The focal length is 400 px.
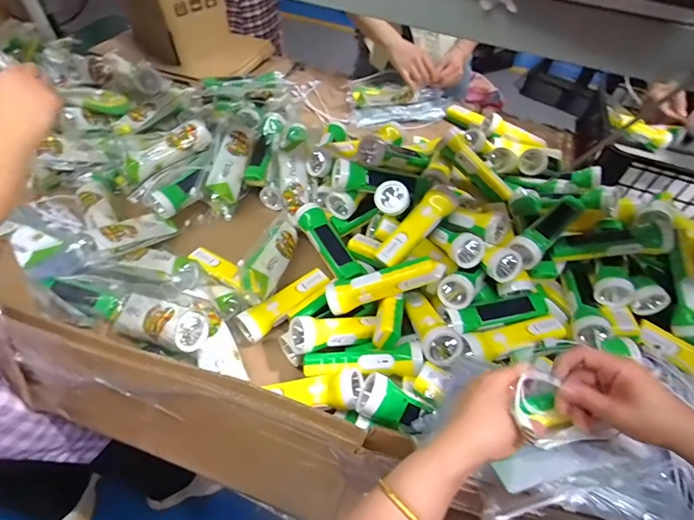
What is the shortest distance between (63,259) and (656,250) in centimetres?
96.9

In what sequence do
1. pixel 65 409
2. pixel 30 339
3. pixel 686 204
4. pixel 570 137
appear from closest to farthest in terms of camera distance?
pixel 30 339 < pixel 65 409 < pixel 686 204 < pixel 570 137

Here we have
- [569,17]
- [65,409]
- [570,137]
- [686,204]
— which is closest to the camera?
[569,17]

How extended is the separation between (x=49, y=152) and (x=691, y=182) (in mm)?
1245

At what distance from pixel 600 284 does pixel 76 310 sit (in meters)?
0.823

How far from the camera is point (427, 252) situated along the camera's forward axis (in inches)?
27.90

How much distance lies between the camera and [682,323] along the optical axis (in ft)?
2.078

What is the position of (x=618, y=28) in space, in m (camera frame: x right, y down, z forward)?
(0.208, -0.177, 0.309)

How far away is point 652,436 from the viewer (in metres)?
0.370

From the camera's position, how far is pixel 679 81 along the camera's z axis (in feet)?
1.032

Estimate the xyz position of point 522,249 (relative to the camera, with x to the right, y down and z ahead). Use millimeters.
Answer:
(273, -16, 628)

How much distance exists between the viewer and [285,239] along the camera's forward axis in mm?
715

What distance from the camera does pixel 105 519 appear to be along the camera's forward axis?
110.4cm

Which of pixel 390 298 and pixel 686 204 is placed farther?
pixel 686 204

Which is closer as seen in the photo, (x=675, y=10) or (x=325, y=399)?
(x=675, y=10)

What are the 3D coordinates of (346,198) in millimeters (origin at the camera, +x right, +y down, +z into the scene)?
(-2, -106, 694)

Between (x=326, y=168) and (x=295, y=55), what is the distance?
1.386 m

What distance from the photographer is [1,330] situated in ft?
1.668

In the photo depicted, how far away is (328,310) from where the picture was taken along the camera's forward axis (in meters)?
0.633

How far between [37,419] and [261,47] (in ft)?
3.336

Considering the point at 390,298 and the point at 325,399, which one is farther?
the point at 390,298

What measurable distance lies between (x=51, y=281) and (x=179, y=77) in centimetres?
63.1

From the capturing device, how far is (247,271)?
1.965 feet
